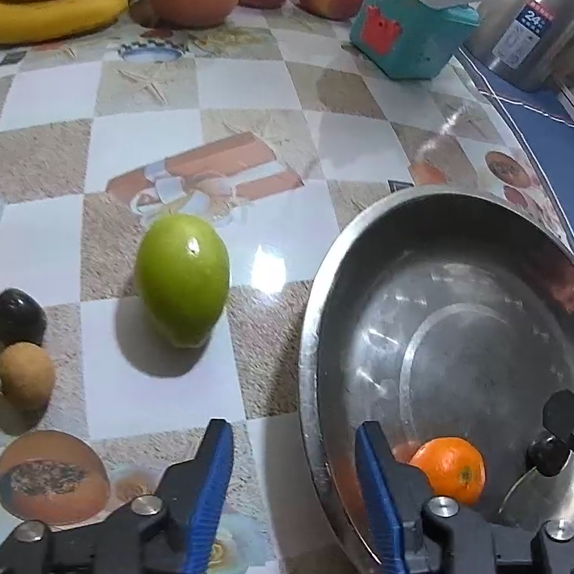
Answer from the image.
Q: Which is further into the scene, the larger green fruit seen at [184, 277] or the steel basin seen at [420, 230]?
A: steel basin
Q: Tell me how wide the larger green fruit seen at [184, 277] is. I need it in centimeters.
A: 3.7
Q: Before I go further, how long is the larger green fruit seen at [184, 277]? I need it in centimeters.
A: 5.4
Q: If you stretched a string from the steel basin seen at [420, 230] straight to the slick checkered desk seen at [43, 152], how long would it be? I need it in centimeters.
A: 21.8
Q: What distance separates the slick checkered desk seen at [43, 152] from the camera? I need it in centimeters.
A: 18.1
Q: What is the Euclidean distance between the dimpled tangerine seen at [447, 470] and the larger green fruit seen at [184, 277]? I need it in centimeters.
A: 13.2
